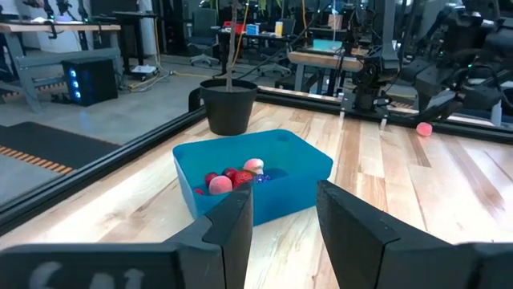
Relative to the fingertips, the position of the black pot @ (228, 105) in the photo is higher.
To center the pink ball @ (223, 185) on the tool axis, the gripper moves 2 inches left and 4 inches down.
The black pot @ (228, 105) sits 17 inches from the gripper's fingertips.
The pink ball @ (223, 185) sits 10 inches from the gripper's fingertips.
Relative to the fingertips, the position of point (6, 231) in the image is lower.
